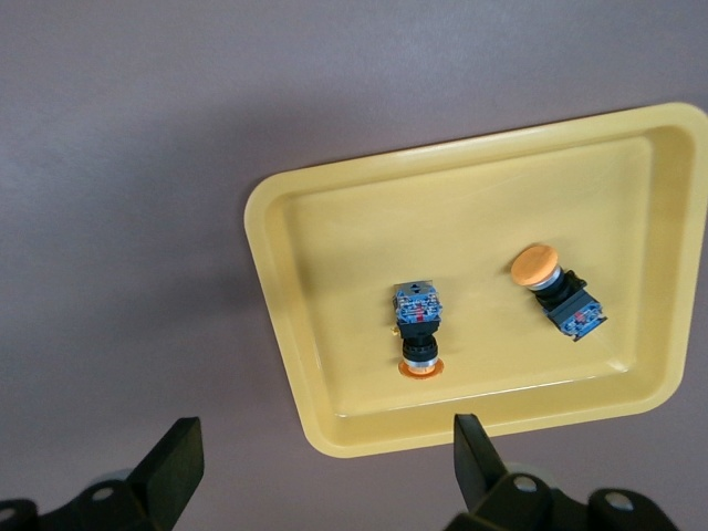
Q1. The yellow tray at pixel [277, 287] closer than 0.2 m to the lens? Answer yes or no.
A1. No

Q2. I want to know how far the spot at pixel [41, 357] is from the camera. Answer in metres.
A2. 0.378 m

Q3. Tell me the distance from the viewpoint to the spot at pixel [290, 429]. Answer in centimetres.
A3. 41.4 cm

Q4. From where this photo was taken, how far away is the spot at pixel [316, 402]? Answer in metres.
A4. 0.381 m

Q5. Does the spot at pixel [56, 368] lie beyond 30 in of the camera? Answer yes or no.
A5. No

